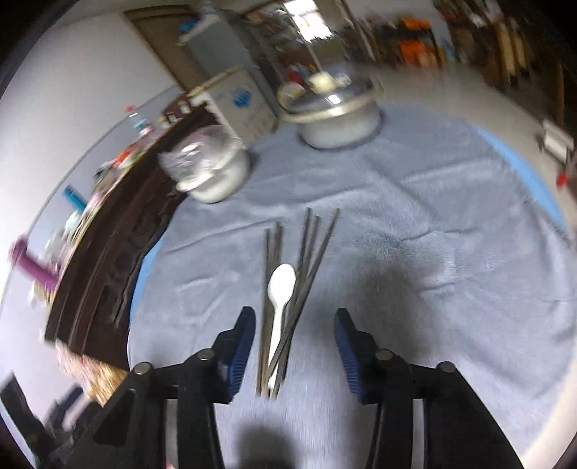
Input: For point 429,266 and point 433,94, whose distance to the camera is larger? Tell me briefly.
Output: I'd go with point 433,94.
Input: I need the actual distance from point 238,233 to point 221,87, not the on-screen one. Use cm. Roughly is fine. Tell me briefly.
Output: Around 178 centimeters, point to point.
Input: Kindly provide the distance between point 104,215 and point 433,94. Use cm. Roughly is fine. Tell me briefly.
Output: That's roughly 261 centimeters.
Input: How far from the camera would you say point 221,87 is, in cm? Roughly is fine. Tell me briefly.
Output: I'd say 139 centimeters.
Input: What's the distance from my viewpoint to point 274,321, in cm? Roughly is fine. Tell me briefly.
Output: Point 274,321 sits about 23 centimeters away.
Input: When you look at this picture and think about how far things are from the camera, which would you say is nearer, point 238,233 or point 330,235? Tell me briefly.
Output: I'd say point 330,235.
